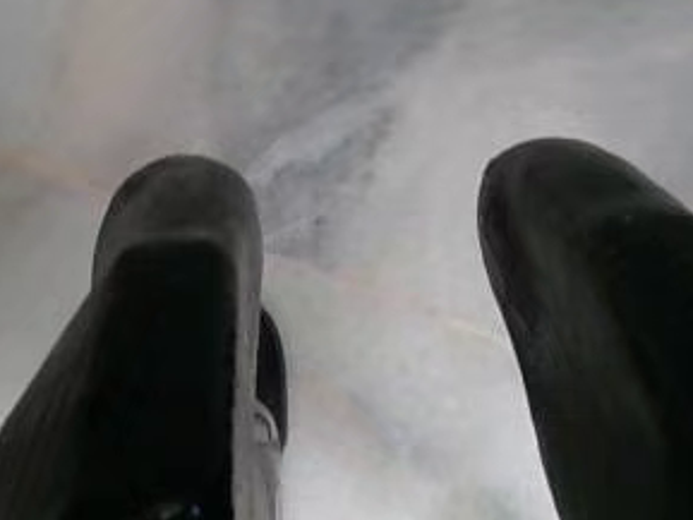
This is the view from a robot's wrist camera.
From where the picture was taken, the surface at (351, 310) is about 642 mm away.
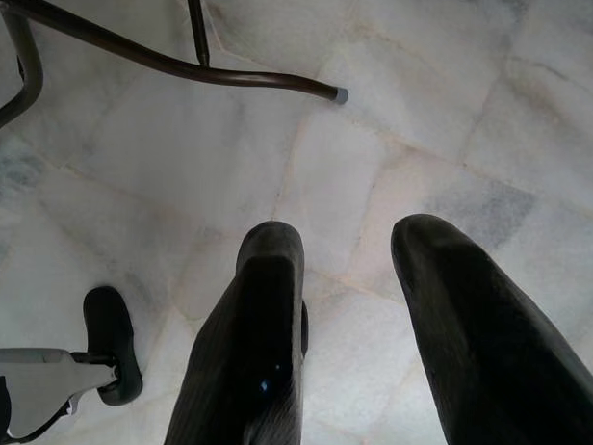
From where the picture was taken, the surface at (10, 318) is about 661 mm away.
